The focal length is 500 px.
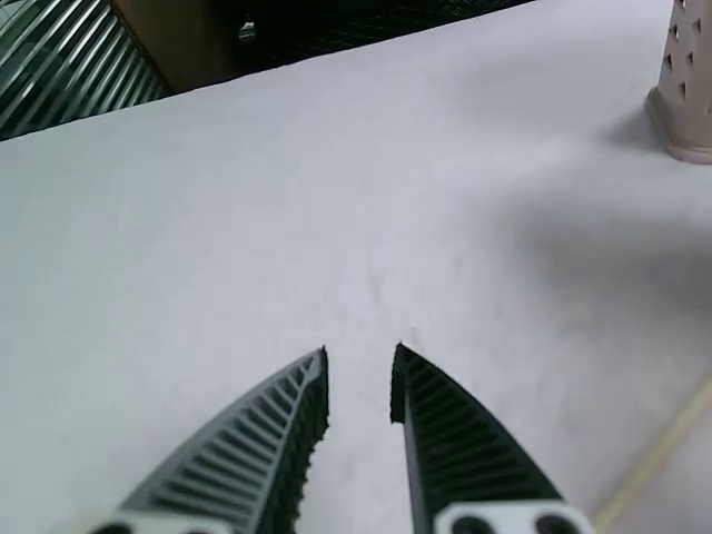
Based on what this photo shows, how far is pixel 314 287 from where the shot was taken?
27.5cm

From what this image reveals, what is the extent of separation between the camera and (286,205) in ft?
1.07

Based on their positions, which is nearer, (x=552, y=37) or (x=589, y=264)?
(x=589, y=264)

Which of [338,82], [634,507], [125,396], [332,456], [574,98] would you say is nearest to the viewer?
[634,507]

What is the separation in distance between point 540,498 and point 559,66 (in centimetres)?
33.2

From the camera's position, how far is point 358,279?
0.887 feet

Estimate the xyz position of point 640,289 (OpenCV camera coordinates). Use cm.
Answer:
(12.6, 1.0, 22.5)

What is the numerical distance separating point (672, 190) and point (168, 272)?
0.28 m

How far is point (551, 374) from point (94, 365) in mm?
237

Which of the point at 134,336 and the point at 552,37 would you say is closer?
the point at 134,336

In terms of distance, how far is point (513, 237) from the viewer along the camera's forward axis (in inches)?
10.29

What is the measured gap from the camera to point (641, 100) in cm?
30.2

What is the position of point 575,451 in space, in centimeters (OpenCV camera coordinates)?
(8.2, 6.9, 19.0)

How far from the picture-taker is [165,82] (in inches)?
42.09

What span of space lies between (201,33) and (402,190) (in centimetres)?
91.4

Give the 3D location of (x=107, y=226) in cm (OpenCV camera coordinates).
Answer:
(-17.9, -3.0, 36.0)

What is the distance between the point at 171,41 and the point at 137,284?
2.898 ft

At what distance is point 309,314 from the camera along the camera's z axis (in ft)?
0.87

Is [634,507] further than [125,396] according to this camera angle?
No

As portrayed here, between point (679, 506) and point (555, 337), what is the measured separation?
0.07 metres

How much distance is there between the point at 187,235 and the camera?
0.33 m

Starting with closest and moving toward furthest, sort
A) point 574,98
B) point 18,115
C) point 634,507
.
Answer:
point 634,507, point 574,98, point 18,115

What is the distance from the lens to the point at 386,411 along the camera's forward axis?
0.718ft
